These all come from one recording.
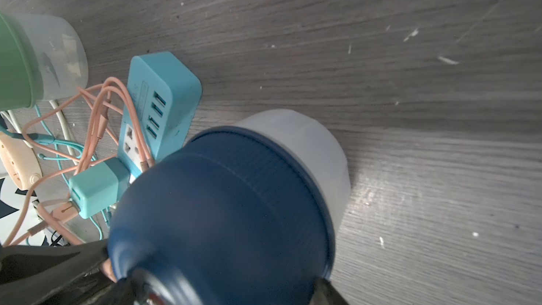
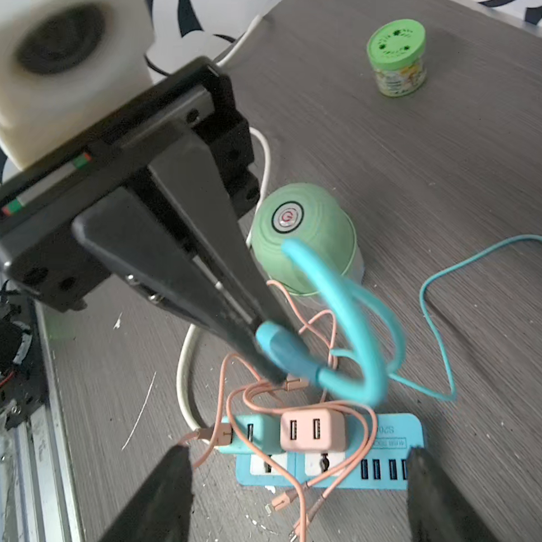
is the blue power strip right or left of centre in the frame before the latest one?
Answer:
left
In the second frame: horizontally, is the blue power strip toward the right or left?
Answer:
right
